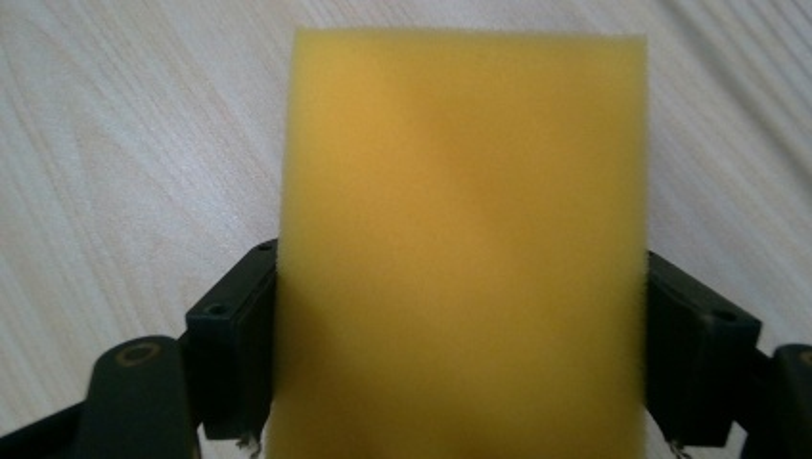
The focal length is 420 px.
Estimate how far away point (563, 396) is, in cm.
7.5
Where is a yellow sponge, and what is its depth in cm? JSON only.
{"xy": [464, 249], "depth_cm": 7.6}
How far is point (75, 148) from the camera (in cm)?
11.5
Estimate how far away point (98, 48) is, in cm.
11.7
